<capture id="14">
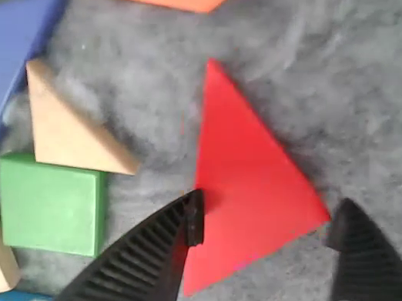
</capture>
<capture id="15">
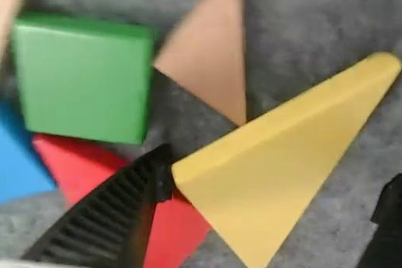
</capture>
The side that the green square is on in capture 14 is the left.
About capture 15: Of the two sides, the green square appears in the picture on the left.
